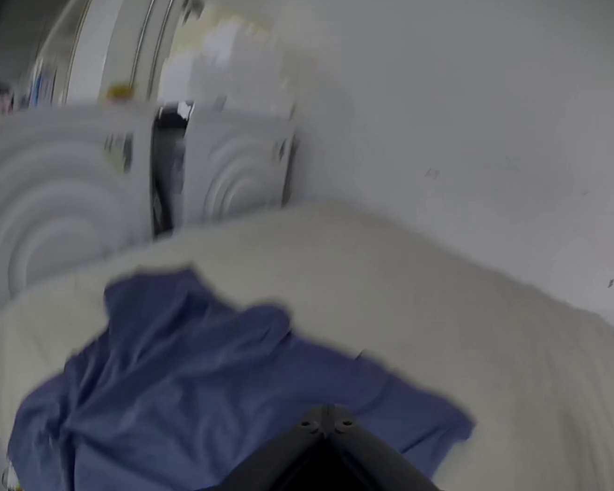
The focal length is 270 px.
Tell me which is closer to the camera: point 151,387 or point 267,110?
point 151,387

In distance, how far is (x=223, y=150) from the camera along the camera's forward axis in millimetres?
781

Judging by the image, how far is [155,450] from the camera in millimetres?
159

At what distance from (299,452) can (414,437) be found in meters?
0.234

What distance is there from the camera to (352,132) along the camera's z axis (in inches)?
43.63

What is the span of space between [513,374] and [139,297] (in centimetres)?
59.1

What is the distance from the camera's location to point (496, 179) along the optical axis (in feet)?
2.831

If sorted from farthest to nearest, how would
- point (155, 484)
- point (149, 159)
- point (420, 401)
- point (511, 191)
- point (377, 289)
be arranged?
point (511, 191) → point (149, 159) → point (377, 289) → point (420, 401) → point (155, 484)

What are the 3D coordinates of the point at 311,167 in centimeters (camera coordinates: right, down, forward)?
(1.6, -37.4, 124.6)

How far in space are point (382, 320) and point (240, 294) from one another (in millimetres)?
229

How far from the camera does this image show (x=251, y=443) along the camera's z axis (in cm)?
19.0

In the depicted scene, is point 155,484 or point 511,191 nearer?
point 155,484

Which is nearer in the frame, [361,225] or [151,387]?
[151,387]

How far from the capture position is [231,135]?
78.9cm

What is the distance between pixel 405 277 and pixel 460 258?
1.298 ft

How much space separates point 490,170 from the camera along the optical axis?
867mm

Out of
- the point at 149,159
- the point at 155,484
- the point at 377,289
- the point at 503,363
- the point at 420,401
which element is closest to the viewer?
the point at 155,484

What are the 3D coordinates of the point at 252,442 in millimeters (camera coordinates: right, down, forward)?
(-54, 174, 191)

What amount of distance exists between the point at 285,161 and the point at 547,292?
1.282 meters

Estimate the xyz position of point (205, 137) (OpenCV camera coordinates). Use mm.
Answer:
(-288, -314, 696)

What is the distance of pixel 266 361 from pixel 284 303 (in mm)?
130

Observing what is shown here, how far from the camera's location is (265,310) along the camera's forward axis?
344mm

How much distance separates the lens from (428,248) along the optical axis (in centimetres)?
82.3
